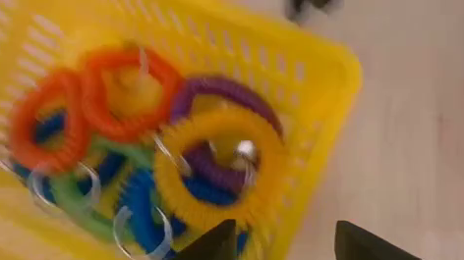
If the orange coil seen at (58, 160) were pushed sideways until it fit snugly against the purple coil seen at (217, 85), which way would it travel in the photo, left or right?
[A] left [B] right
B
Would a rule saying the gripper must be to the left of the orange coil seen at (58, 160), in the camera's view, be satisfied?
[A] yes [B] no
B
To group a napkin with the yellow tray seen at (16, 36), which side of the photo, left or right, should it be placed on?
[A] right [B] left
B
